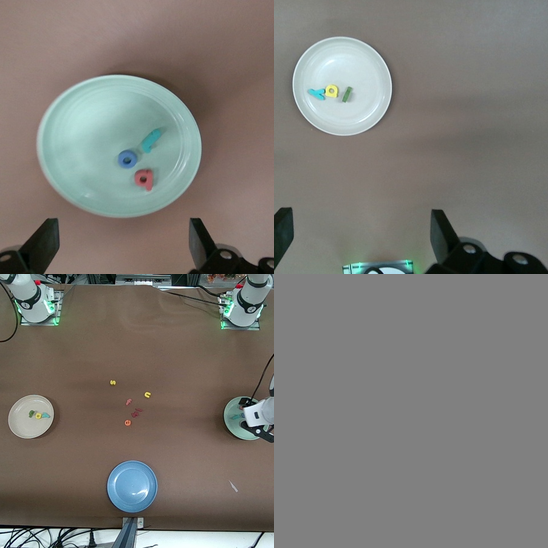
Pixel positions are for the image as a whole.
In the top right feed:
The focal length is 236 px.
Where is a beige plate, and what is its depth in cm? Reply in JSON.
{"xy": [366, 61], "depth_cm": 47.7}
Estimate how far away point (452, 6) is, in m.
0.458
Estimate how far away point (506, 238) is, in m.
0.648
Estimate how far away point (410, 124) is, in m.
0.529
